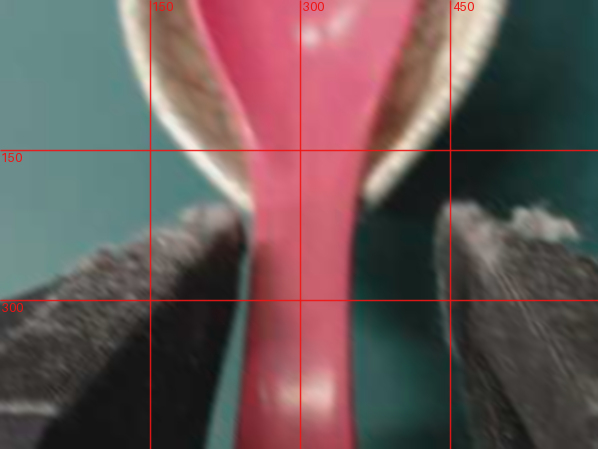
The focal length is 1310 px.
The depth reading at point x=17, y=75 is 229 mm.
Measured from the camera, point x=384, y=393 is 189 mm away.
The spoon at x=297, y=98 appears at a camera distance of 193 mm.
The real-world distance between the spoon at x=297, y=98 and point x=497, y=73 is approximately 40 mm.
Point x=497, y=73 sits 215 mm from the camera.
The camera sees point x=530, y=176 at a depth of 203 mm.
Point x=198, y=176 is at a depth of 212 mm.
